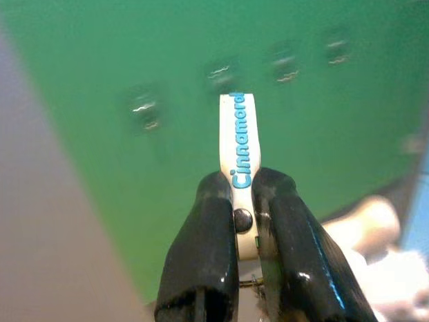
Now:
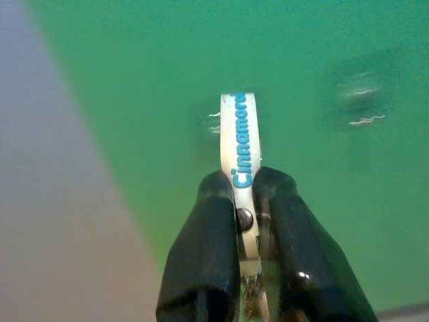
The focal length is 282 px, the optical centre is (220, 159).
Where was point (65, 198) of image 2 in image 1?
[62, 161]
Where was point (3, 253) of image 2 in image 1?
[10, 213]
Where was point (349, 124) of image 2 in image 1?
hidden
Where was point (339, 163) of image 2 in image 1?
hidden
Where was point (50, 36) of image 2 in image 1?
[62, 58]
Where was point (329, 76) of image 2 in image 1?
[213, 75]
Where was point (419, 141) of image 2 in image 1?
[269, 109]
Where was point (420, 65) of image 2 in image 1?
[257, 68]
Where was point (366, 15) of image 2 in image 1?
[225, 44]
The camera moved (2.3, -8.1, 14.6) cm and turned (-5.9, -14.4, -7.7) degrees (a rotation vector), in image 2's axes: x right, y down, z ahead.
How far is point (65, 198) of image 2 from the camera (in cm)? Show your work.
Same point in image 1: (62, 161)
Lens distortion: small
Corrected for the turn = (62, 161) rotated by (5.9, 14.4, 7.7) degrees = (147, 118)
Disparity in x = 147 − 65 = 82 px
Pixels from centre = 147 − 220 = -73 px
Depth = (focal length × move right − pixels from centre × move ahead) ÷ disparity = (282 × 2.3 − (-73) × 14.6) ÷ 82 = (648.6 − (-1065.8)) ÷ 82 = 1714.4 ÷ 82 = 20.9 cm
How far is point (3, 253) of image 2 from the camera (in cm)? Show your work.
Same point in image 1: (10, 213)
Lens distortion: small
Corrected for the turn = (10, 213) rotated by (5.9, 14.4, 7.7) degrees = (103, 158)
Disparity in x = 103 − 3 = 100 px
Pixels from centre = 103 − 220 = -117 px
Depth = (focal length × move right − pixels from centre × move ahead) ÷ disparity = (282 × 2.3 − (-117) × 14.6) ÷ 100 = (648.6 − (-1708.2)) ÷ 100 = 2356.8 ÷ 100 = 23.6 cm
